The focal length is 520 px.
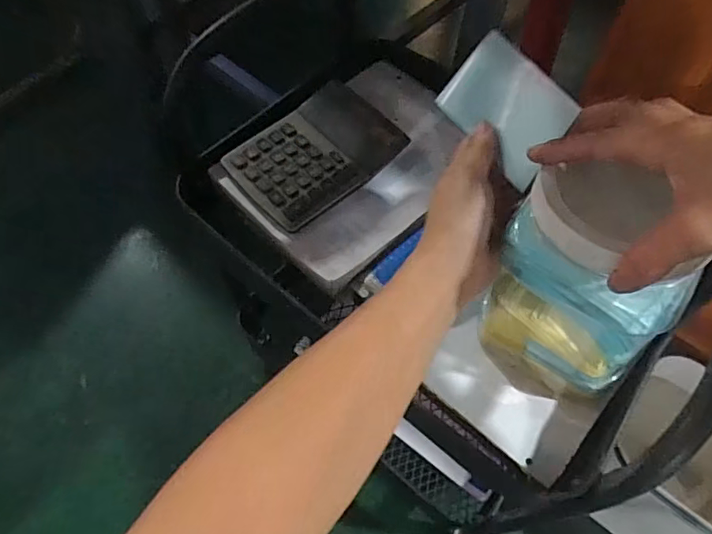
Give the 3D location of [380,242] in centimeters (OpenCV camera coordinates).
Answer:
(2.1, -2.0, 43.8)

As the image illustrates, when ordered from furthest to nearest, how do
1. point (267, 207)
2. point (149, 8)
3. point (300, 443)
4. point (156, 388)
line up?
point (149, 8), point (156, 388), point (267, 207), point (300, 443)

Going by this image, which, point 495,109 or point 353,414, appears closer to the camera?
point 353,414

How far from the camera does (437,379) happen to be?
0.398m

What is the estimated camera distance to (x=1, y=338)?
92.0 cm

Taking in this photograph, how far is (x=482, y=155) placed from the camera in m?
0.340

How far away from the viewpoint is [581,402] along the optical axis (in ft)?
1.297

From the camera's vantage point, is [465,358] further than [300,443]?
Yes

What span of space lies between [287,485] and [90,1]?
1.279m

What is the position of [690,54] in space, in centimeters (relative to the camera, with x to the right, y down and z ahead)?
(25.4, -16.2, 39.8)

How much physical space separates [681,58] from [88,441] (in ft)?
2.734

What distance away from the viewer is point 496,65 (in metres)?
0.350

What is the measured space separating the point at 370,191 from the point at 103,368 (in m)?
0.562

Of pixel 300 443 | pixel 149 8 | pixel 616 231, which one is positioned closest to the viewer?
pixel 300 443

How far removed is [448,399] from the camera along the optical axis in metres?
0.390

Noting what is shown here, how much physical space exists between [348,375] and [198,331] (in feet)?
2.220

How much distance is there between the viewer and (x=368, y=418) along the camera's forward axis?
26.1 cm

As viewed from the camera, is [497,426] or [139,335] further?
[139,335]

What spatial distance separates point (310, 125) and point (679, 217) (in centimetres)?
33.2

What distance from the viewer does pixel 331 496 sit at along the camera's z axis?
249 mm

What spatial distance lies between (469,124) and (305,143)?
0.541 feet

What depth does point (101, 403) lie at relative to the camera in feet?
2.553

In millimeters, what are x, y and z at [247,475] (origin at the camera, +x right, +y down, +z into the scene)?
(-46, 88, 220)
